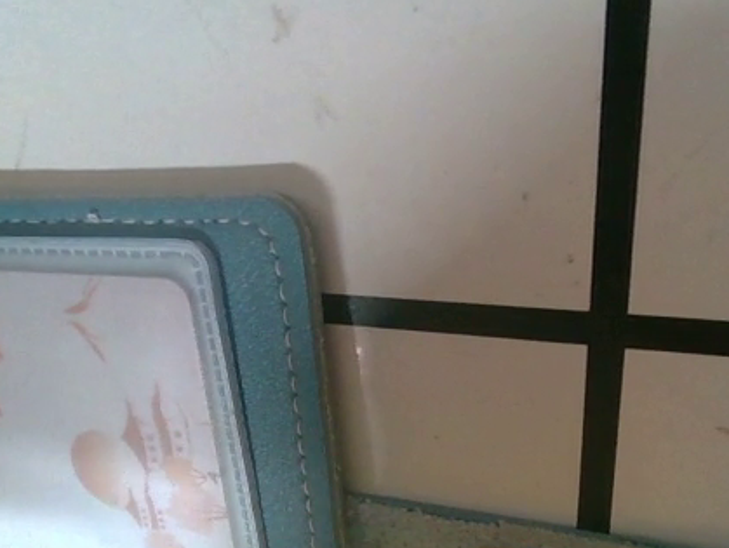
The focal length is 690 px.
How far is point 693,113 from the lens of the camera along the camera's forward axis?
0.208 feet

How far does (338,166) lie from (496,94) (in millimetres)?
19

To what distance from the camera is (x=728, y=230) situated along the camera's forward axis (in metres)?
0.065

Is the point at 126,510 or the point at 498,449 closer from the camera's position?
the point at 498,449

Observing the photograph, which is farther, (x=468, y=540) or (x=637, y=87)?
(x=468, y=540)

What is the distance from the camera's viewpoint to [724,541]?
7.5 cm

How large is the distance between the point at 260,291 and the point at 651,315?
45mm

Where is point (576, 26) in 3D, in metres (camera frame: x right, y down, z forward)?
(0.020, -0.023, 0.065)

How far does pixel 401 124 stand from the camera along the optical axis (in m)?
0.075

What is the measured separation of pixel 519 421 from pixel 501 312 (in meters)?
0.014

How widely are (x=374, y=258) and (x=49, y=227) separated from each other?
4.6cm

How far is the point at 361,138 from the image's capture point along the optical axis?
77mm

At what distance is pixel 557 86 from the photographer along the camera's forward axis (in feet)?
0.221

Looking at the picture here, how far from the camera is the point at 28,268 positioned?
0.311 feet

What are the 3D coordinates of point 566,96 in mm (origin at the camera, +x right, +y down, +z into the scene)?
(20, -17, 67)

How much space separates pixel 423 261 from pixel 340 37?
2.5 cm

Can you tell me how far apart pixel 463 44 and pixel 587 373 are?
1.47 inches

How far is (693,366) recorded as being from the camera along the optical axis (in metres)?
0.070

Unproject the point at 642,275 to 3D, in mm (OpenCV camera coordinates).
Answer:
(29, 0, 70)

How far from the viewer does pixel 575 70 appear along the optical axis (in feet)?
0.218

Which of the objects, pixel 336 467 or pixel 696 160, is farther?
pixel 336 467
